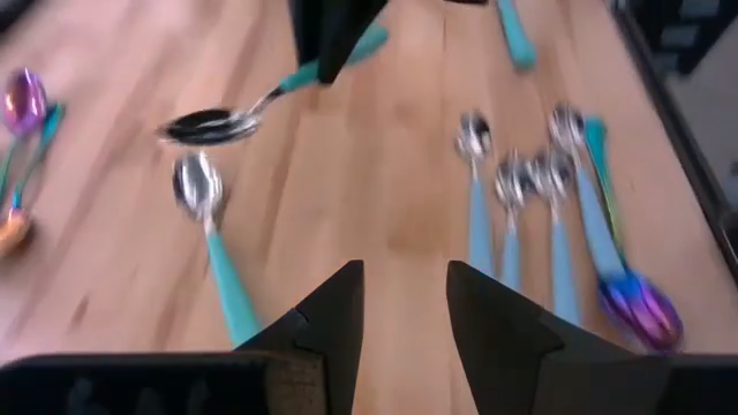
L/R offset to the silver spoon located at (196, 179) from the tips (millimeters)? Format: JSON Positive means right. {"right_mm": -155}
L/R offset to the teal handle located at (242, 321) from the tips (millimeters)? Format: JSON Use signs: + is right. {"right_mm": -96}
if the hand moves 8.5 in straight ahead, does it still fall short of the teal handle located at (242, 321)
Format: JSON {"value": false}
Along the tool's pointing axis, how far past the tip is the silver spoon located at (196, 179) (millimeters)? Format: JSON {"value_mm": 199}
